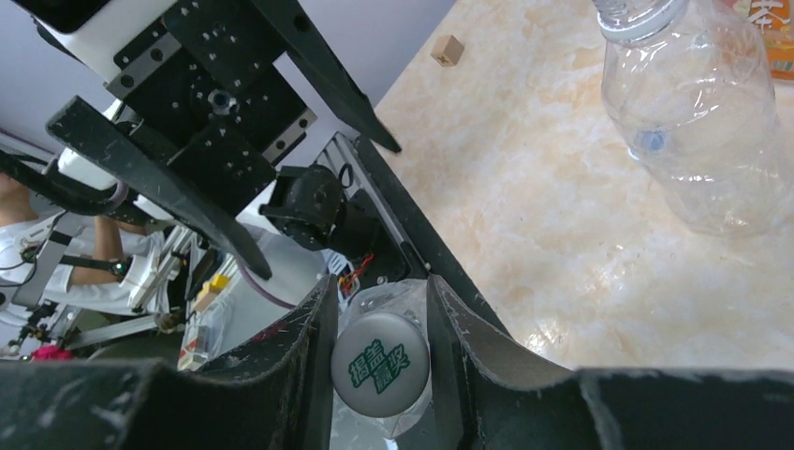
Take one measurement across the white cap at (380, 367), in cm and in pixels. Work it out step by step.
Real size ≈ 2.9 cm
Opposite edges: (380, 312), (380, 417)
Size in the image = 417 - 312 = 105 px
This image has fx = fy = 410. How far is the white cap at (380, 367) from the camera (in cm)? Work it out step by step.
Distance = focal length · real size / size in the image = 410 · 2.9 / 105 = 11.3 cm
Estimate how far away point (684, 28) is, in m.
0.16
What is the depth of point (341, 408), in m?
0.46
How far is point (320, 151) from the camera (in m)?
0.80
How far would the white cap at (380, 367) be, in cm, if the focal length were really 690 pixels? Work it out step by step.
Distance = focal length · real size / size in the image = 690 · 2.9 / 105 = 19.1 cm
